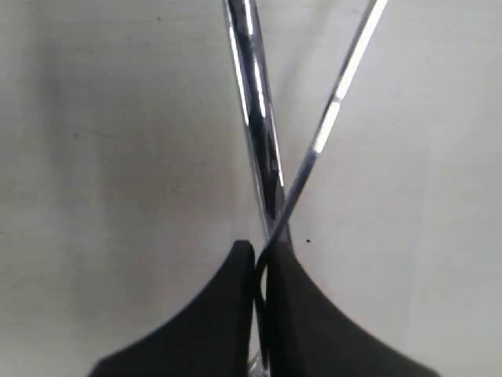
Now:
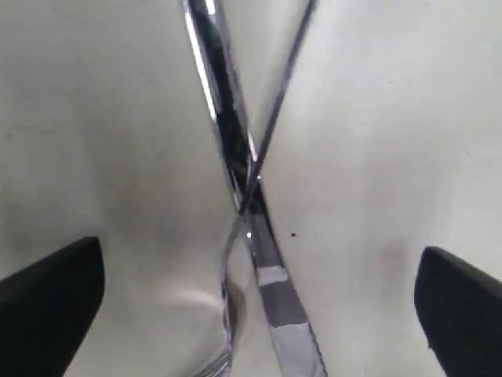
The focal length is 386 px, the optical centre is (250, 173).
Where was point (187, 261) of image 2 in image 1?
[213, 255]
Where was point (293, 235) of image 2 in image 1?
[308, 241]
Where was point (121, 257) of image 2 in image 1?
[157, 247]
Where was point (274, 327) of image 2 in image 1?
hidden
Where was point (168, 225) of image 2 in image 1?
[201, 223]
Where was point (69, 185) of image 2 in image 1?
[122, 182]
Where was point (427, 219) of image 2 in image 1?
[420, 236]
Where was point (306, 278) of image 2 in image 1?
[313, 279]
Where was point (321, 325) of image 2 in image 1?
hidden
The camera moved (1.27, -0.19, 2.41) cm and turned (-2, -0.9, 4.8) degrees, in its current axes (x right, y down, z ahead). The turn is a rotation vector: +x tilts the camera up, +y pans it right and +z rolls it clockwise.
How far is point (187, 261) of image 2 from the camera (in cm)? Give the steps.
Match in image 1: (213, 255)
Lens distortion: small
Corrected for the turn = (213, 255) rotated by (2, 0.9, -4.8) degrees = (226, 243)
Disparity in x = 226 − 187 = 39 px
Pixels from centre = 226 − 250 = -24 px
Depth = (focal length × move right − pixels from centre × move ahead) / disparity = (386 × 1.27 − (-24) × 2.41) / 39 = (490.22 − (-57.84)) / 39 = 548.06 / 39 = 14.1 cm
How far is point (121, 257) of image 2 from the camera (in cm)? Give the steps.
Match in image 1: (157, 247)
Lens distortion: small
Corrected for the turn = (157, 247) rotated by (2, 0.9, -4.8) degrees = (170, 240)
Disparity in x = 170 − 121 = 49 px
Pixels from centre = 170 − 250 = -80 px
Depth = (focal length × move right − pixels from centre × move ahead) / disparity = (386 × 1.27 − (-80) × 2.41) / 49 = (490.22 − (-192.8)) / 49 = 683.02 / 49 = 13.9 cm
